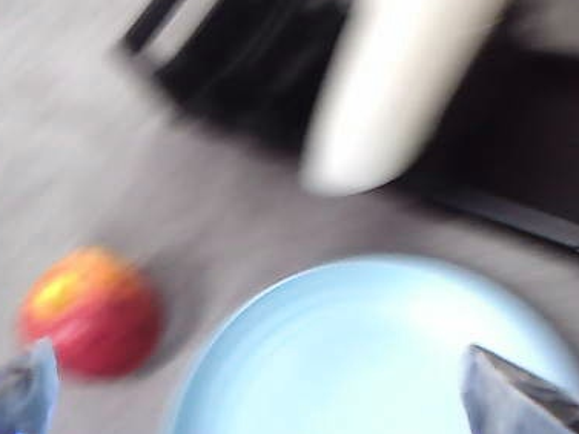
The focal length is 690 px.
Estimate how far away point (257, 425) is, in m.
0.359
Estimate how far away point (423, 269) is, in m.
0.340
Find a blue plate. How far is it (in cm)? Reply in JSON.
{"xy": [355, 416], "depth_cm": 34.2}
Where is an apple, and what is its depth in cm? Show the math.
Pixel: (91, 313)
Edge pixels: (41, 276), (147, 356)
Size in pixels = sqrt((147 - 41)^2 + (356 - 276)^2) = 133 px
Real size ≈ 7.6 cm
Distance from the camera = focal length * real size / size in pixels = 690 * 7.6 / 133 = 39.4 cm
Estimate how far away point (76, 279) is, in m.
0.383
